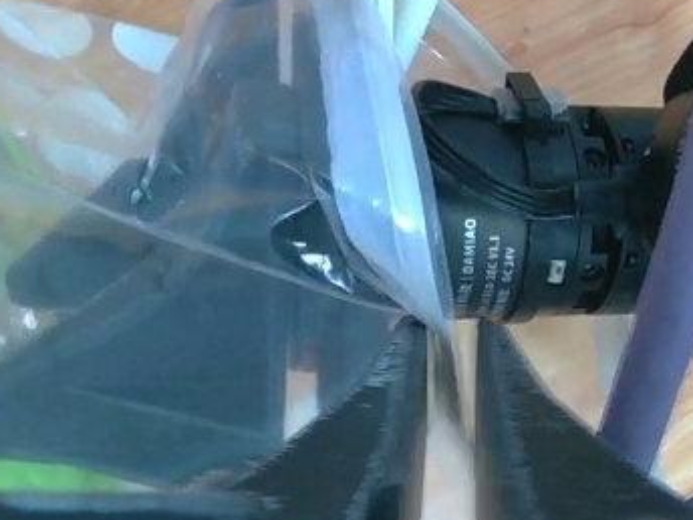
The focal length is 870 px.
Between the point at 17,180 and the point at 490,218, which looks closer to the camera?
the point at 490,218

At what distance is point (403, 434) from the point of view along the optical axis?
96 millimetres

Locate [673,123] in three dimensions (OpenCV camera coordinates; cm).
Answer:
(7.2, -3.0, 18.3)

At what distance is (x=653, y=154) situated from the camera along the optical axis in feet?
0.64

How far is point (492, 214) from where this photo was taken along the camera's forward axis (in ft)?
0.66

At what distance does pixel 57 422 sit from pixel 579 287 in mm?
124

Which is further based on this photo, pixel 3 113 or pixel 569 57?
pixel 569 57

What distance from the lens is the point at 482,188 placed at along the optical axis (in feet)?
0.67

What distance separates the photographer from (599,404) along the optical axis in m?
0.34

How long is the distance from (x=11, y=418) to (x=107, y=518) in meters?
0.19

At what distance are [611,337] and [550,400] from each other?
0.25m

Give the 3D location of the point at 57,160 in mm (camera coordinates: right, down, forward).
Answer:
(-89, -32, 286)

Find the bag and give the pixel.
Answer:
(305, 47)

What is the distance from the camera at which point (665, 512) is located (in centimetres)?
7.3

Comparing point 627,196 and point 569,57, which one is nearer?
point 627,196

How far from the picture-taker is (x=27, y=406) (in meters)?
0.20

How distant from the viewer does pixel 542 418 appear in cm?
9.7

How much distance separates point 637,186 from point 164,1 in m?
0.18
